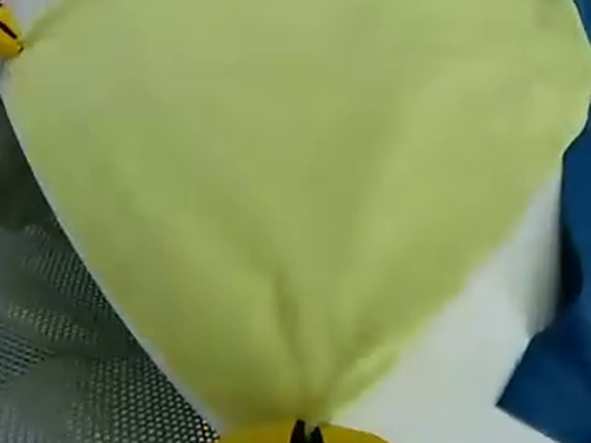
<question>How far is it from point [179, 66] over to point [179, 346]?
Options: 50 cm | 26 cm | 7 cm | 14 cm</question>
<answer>14 cm</answer>
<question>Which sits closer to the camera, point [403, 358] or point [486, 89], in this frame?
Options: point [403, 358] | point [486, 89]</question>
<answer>point [403, 358]</answer>
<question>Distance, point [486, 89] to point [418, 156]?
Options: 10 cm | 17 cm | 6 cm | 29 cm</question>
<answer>6 cm</answer>
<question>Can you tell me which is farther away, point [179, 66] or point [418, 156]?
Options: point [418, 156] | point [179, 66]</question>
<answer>point [179, 66]</answer>
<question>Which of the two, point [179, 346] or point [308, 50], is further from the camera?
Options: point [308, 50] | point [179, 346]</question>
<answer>point [308, 50]</answer>
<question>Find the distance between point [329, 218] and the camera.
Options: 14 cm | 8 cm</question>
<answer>14 cm</answer>
